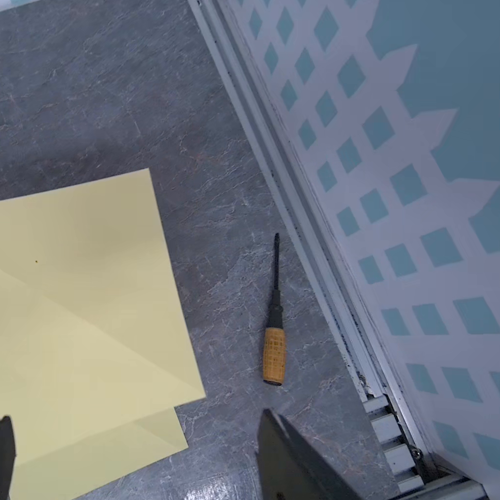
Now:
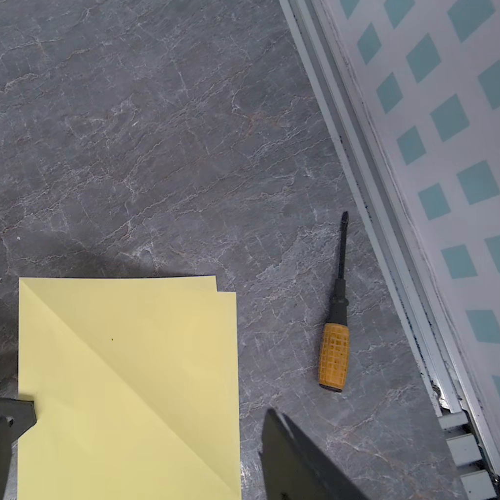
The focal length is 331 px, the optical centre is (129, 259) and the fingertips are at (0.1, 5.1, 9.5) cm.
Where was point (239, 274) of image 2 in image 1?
[193, 291]
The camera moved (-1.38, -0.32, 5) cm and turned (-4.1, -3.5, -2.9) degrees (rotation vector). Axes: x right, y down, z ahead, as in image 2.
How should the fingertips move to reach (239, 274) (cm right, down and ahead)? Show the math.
In image 1: (193, 291)
Lens distortion: small
With the camera's turn undone = (193, 291) rotated by (4.1, 3.5, 2.9) degrees = (213, 271)
Shift in x = 213 − 239 = -26 px
Pixels from centre = 213 − 129 = 84 px
Depth = (focal length × move right − pixels from centre × move ahead) ÷ shift = (331 × (-1.38) − 84 × 5) ÷ (-26) = (-456.78 − 420) ÷ (-26) = -876.78 ÷ (-26) = 33.7 cm
Right of the camera = (x − centre x) × depth ÷ focal length = (239 − 129) × 33.7 ÷ 331 = 11.2 cm
Down from the camera = (y − centre y) × depth ÷ focal length = (274 − 259) × 33.7 ÷ 331 = 1.5 cm
From the fingertips = (right, down, depth) − fingertips = (11.2, 1.5, 33.7) − (0.1, 5.1, 9.5) = (11.1, -3.6, 24.2) cm
Between the fingers? no
